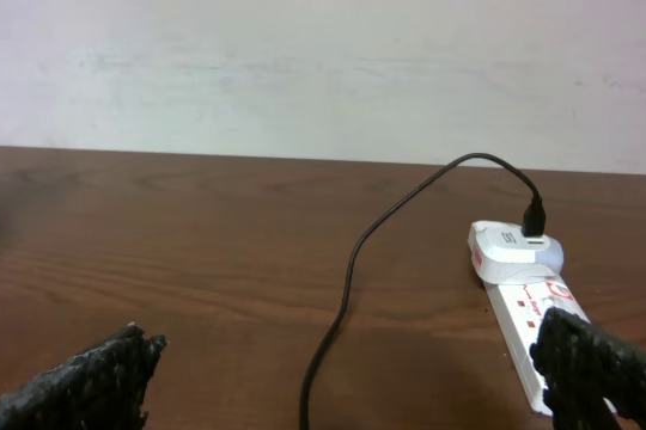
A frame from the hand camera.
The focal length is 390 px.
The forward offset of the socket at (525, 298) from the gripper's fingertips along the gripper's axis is 18.7 centimeters.
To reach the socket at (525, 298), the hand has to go right.
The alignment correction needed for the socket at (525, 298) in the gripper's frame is 15.8 centimeters to the right and 12.2 centimeters down.
